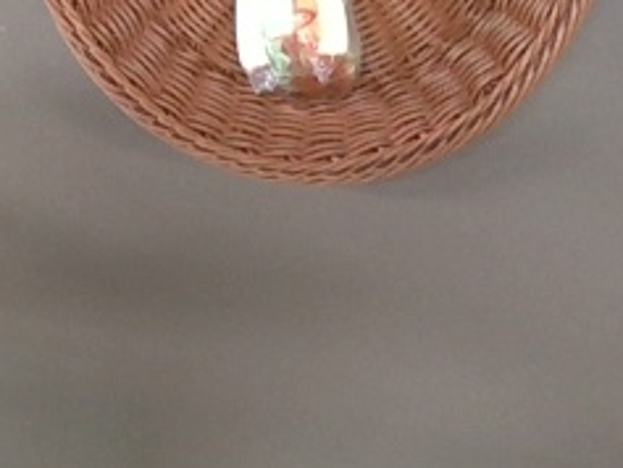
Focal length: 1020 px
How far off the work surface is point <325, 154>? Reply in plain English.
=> Measured up from the work surface, point <325, 154> is at 5 centimetres.
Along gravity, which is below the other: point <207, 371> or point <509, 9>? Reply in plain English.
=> Of point <207, 371> and point <509, 9>, point <207, 371> is lower.
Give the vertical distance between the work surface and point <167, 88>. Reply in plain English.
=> Relative to the work surface, the height of point <167, 88> is 4 centimetres.
